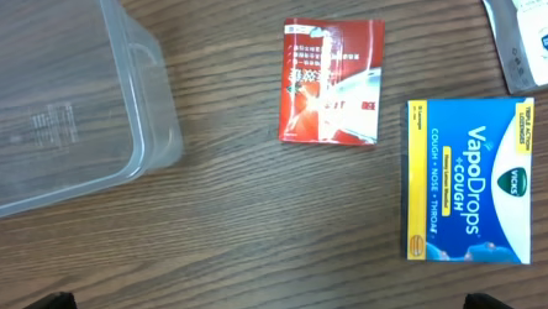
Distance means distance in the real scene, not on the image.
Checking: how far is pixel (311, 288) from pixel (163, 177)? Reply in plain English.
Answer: Approximately 15.2cm.
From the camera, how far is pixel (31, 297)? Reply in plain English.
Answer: I'd say 34.8cm.
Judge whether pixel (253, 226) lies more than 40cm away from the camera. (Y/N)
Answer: N.
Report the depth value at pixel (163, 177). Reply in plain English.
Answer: Roughly 33.3cm.
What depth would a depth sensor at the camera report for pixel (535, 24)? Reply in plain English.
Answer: Approximately 26.3cm.
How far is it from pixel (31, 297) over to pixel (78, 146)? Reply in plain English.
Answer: Around 14.4cm, point to point.
